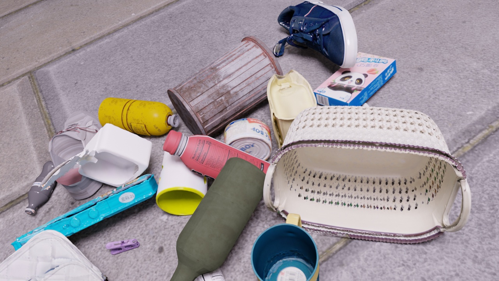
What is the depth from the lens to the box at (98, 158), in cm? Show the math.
Edge pixels: (43, 189), (116, 126)
True size across the line of sight ≈ 16.5 cm
Apparent size = sqrt((116 - 43)^2 + (189 - 126)^2) = 96 px
Focal length ≈ 360 px
Distance from the camera = focal length * true size / apparent size = 360 * 16.5 / 96 = 61.9 cm
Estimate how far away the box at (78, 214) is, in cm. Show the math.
Edge pixels: (14, 249), (156, 182)
True size across the line of sight ≈ 26.4 cm
Apparent size = sqrt((156 - 14)^2 + (249 - 182)^2) = 157 px
Distance from the camera = focal length * true size / apparent size = 360 * 26.4 / 157 = 60.5 cm
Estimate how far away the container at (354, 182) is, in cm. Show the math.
Edge pixels: (265, 175), (470, 194)
True size across the line of sight ≈ 29.4 cm
Apparent size = sqrt((470 - 265)^2 + (194 - 175)^2) = 206 px
Distance from the camera = focal length * true size / apparent size = 360 * 29.4 / 206 = 51.4 cm
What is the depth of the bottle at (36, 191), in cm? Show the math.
Edge pixels: (53, 163), (25, 212)
True size across the line of sight ≈ 10.8 cm
Apparent size = sqrt((53 - 25)^2 + (212 - 163)^2) = 56 px
Distance from the camera = focal length * true size / apparent size = 360 * 10.8 / 56 = 69.4 cm
